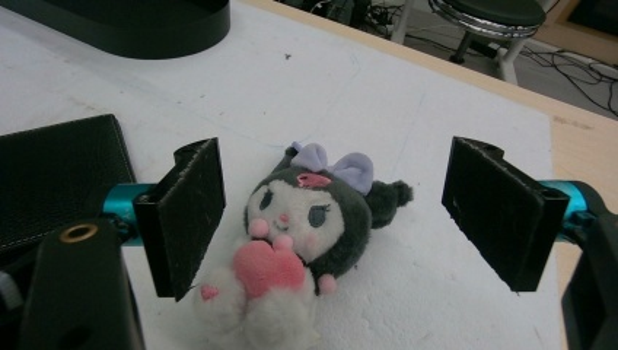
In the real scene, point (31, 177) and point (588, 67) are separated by 261 cm, point to point.
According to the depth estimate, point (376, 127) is 27 cm from the camera.
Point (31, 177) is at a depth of 19 cm.
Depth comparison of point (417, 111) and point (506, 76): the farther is point (506, 76).
